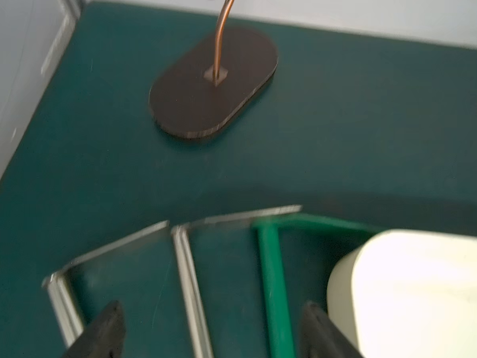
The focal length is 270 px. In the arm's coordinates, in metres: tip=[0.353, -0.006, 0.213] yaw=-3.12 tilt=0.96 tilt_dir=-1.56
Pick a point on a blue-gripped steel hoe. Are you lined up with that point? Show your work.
Blue-gripped steel hoe: at (193, 300)
Where the gripper would land if lowered vertically: (209, 321)
Offset right in the image ~ -0.016 m
Offset up in the image ~ 0.016 m
Image right, in the arm's axes = (cos(yaw), sin(yaw)) = (cos(-3.12), sin(-3.12)) = (-1.000, -0.022)
Image up, in the arm's axes = (-sin(yaw), cos(yaw)) = (0.022, -1.000)
Move = offset right * image right + offset up * image up = -0.016 * (-1.000, -0.022) + 0.016 * (0.022, -1.000) = (0.016, -0.016) m
Target = tip + move = (0.353, -0.006) + (0.016, -0.016) = (0.369, -0.022) m
Length of the move = sqrt(0.016**2 + (-0.016)**2) = 0.023 m
Lined up (within 0.02 m)? 0.023 >= 0.02, so no
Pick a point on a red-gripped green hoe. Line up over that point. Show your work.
Red-gripped green hoe: at (273, 300)
Where the gripper would land if lowered vertically: (209, 321)
Offset right in the image ~ 0.062 m
Offset up in the image ~ 0.016 m
Image right, in the arm's axes = (cos(yaw), sin(yaw)) = (cos(-3.12), sin(-3.12)) = (-1.000, -0.022)
Image up, in the arm's axes = (-sin(yaw), cos(yaw)) = (0.022, -1.000)
Move = offset right * image right + offset up * image up = 0.062 * (-1.000, -0.022) + 0.016 * (0.022, -1.000) = (-0.062, -0.017) m
Target = tip + move = (0.353, -0.006) + (-0.062, -0.017) = (0.291, -0.023) m
Length of the move = sqrt((-0.062)**2 + (-0.017)**2) = 0.064 m
Lined up before moving (within 0.02 m)? 0.064 >= 0.02, so no
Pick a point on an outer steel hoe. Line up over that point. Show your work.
Outer steel hoe: at (61, 300)
Where the gripper would land if lowered vertically: (209, 321)
Offset right in the image ~ -0.142 m
Offset up in the image ~ 0.016 m
Image right, in the arm's axes = (cos(yaw), sin(yaw)) = (cos(-3.12), sin(-3.12)) = (-1.000, -0.022)
Image up, in the arm's axes = (-sin(yaw), cos(yaw)) = (0.022, -1.000)
Move = offset right * image right + offset up * image up = -0.142 * (-1.000, -0.022) + 0.016 * (0.022, -1.000) = (0.142, -0.013) m
Target = tip + move = (0.353, -0.006) + (0.142, -0.013) = (0.495, -0.019) m
Length of the move = sqrt(0.142**2 + (-0.013)**2) = 0.143 m
Lined up before moving (within 0.02 m)? 0.143 >= 0.02, so no
